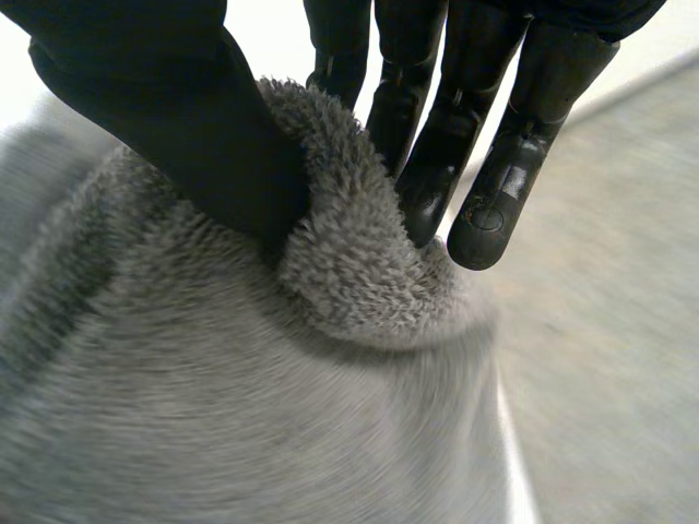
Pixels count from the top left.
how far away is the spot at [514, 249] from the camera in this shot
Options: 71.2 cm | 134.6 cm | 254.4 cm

71.2 cm

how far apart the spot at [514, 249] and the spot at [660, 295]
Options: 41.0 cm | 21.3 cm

21.3 cm

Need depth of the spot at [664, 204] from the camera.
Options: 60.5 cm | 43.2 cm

60.5 cm

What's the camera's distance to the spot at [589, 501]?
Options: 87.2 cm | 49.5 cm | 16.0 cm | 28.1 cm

49.5 cm

